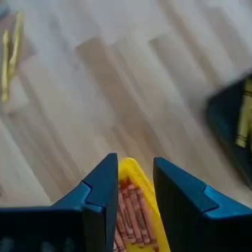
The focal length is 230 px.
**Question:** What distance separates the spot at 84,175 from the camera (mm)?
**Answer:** about 300 mm

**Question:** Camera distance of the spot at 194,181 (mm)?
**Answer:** about 79 mm

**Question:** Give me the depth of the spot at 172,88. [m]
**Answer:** about 0.314 m

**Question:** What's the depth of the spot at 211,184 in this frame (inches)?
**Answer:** about 12.3 in

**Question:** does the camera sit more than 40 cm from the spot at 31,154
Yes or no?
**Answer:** no

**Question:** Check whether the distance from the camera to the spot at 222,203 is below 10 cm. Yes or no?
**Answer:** yes

